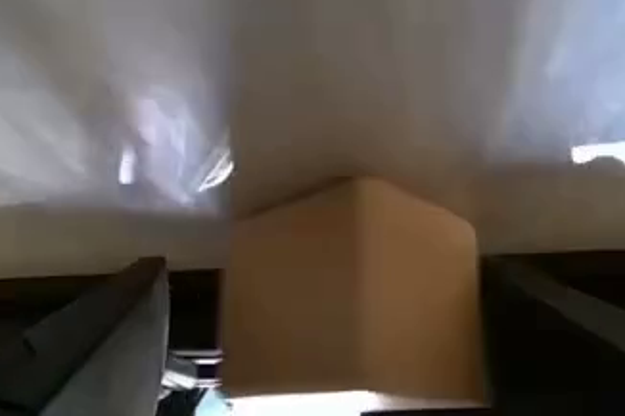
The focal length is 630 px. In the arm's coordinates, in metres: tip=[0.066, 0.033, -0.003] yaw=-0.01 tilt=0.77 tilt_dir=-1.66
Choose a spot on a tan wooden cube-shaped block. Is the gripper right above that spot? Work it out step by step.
Tan wooden cube-shaped block: pixel (347, 290)
Going straight down, the gripper lands at: (318, 245)
Offset right in the picture ≈ 0.003 m
Offset up in the picture ≈ 0.023 m (as if seen from straight overhead; perspective puts the point's pixel below the landing spot)
Picture right, in the arm's axes = (cos(yaw), sin(yaw)) = (cos(-0.01), sin(-0.01)) = (1.000, -0.010)
Picture up, in the arm's axes = (-sin(yaw), cos(yaw)) = (0.010, 1.000)
Move = offset right × picture right + offset up × picture up = 0.003 × (1.000, -0.010) + 0.023 × (0.010, 1.000) = (0.003, 0.023) m
New position = tip + move = (0.066, 0.033) + (0.003, 0.023) = (0.069, 0.056) m
Length of the move = √(0.003² + 0.023²) = 0.023 m
Lined up (within 0.02 m)? 0.023 ≥ 0.02, so no
